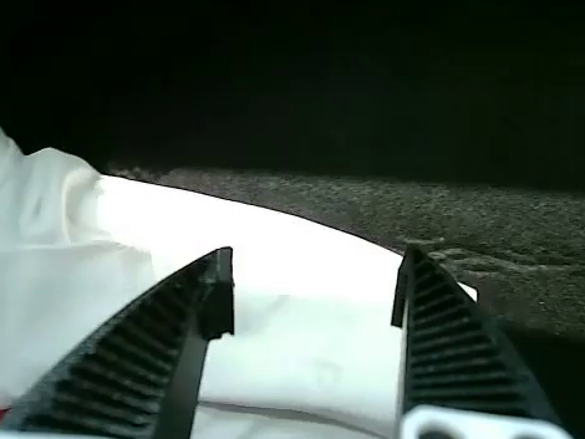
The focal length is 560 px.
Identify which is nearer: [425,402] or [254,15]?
[425,402]

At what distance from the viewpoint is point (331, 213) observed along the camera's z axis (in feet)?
0.984

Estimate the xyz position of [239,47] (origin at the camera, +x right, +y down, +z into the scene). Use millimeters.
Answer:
(-30, -97, 314)

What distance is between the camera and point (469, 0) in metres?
0.294

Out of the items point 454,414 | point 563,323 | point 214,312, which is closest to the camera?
point 454,414

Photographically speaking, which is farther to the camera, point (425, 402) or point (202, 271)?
point (202, 271)

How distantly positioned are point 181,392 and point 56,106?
0.907 ft

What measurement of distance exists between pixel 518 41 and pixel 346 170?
0.357ft

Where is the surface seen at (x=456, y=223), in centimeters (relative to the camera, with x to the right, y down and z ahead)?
(8.3, 0.2, 29.1)

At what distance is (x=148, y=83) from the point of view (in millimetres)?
321

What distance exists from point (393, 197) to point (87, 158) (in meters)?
0.176

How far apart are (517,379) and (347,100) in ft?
0.758

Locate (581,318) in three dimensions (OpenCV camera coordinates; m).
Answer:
(0.137, 0.047, 0.278)

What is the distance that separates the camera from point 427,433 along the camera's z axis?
80 millimetres

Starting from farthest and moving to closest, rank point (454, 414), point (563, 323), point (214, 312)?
1. point (563, 323)
2. point (214, 312)
3. point (454, 414)

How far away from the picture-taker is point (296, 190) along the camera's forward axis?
0.304 meters

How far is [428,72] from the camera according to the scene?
0.974ft

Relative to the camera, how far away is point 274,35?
31.1 centimetres

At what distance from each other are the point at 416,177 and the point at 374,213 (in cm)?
2.9

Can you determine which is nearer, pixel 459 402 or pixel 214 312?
pixel 459 402

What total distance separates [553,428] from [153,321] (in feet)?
0.222

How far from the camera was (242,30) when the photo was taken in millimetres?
314

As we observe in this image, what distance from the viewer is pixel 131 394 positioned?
90 mm
